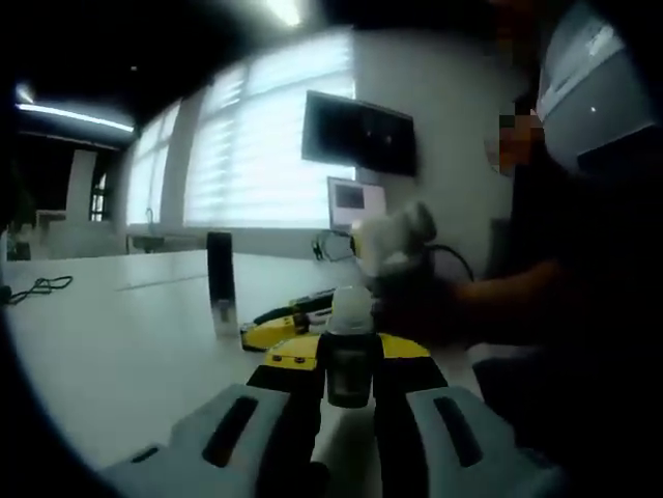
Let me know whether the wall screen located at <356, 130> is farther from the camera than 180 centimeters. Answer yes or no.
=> No.
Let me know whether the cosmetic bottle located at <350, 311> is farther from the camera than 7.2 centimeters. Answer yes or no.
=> Yes.
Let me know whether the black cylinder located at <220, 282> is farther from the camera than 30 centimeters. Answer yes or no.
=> No.
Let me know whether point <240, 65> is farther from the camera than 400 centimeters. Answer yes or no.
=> No.
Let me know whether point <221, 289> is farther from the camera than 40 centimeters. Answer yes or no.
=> No.
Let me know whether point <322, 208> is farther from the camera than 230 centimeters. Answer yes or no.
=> No.
